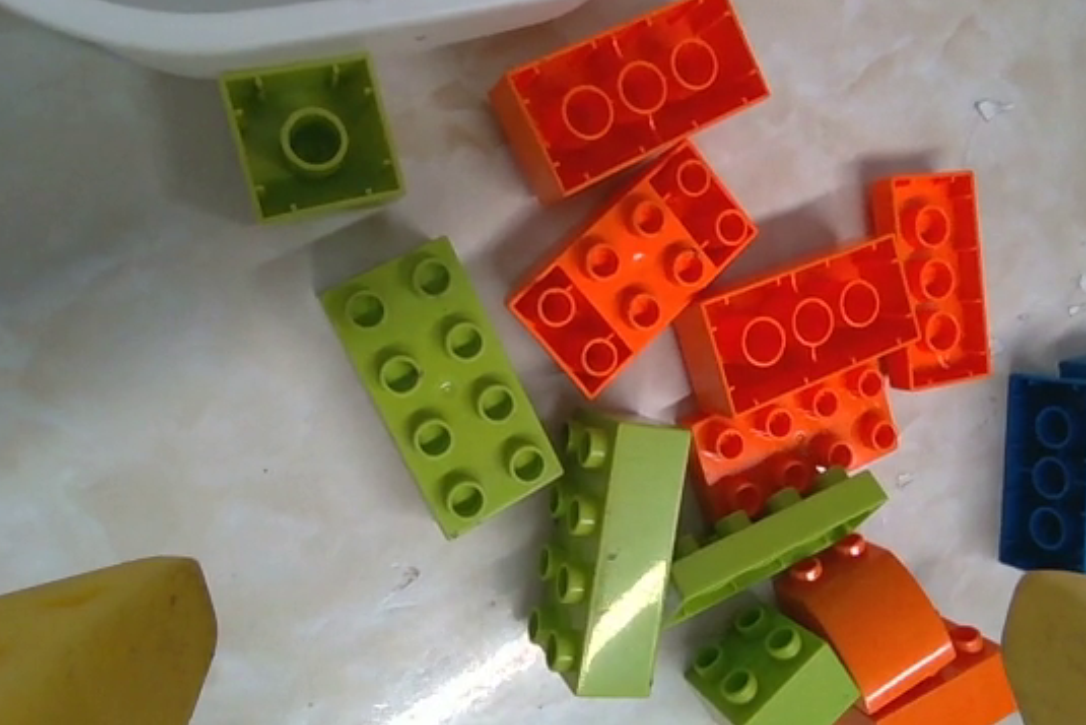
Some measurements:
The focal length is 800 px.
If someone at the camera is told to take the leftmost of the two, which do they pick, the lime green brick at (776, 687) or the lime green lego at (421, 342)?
The lime green lego.
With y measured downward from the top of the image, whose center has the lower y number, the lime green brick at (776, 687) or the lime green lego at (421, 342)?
The lime green lego.
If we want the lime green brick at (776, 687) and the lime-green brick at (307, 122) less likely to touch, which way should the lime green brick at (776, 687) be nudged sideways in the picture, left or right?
Right.
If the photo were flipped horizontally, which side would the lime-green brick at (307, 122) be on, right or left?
Right.
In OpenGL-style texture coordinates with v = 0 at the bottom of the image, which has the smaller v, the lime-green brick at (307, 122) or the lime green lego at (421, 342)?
The lime green lego.
